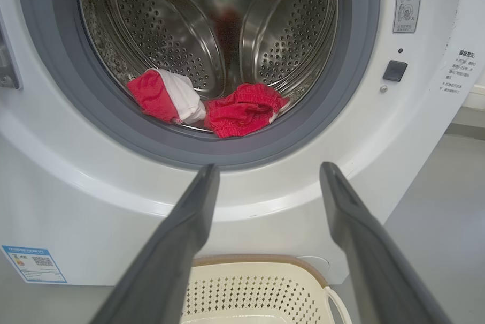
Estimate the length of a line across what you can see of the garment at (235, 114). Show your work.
True span: about 11.5 cm
Opposite edges: (209, 128), (277, 92)
Span in the image = sqrt((277 - 209)^2 + (128 - 92)^2) = 77 px
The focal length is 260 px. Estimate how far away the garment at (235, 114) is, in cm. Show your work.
Depth = focal length * true span / span in the image = 260 * 11.5 / 77 = 38.8 cm
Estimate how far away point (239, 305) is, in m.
0.488
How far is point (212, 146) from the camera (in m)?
0.355
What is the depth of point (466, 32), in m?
0.258
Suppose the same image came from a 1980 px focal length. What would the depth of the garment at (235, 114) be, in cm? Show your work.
Depth = focal length * true span / span in the image = 1980 * 11.5 / 77 = 295.7 cm
